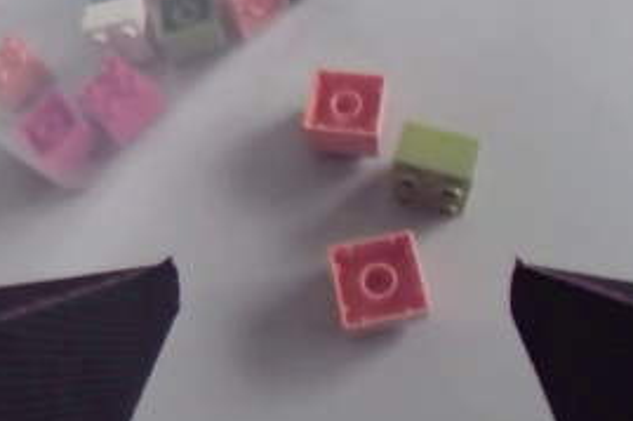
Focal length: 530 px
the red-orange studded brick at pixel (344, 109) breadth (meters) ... 0.032
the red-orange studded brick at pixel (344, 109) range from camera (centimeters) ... 23.4
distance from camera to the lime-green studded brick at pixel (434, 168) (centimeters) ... 19.7
